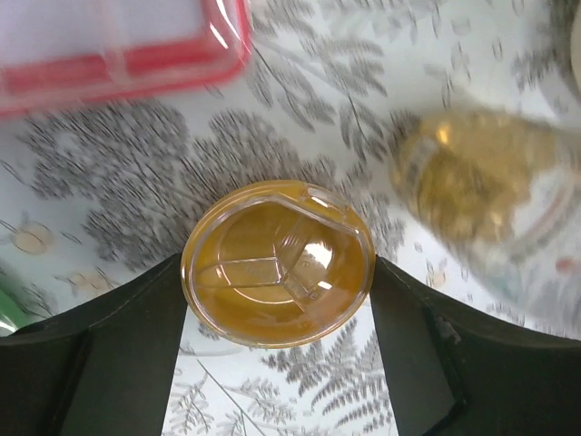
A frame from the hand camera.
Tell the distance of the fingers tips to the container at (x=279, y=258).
Roughly 0.8 centimetres.
